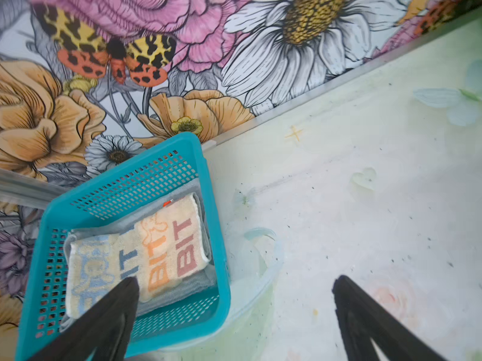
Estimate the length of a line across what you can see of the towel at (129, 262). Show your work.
Real size ≈ 23.4 cm
Edge pixels: (67, 288), (202, 233)
Apparent size = √((202 - 67)² + (288 - 233)²) = 146 px
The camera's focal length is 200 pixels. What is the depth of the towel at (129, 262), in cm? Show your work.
Distance = focal length × real size / apparent size = 200 × 23.4 / 146 = 32.1 cm
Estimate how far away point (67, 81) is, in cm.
29.8
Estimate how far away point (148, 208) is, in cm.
40.9
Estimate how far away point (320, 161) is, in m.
0.345
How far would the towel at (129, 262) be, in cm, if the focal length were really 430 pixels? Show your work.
Distance = focal length × real size / apparent size = 430 × 23.4 / 146 = 68.9 cm
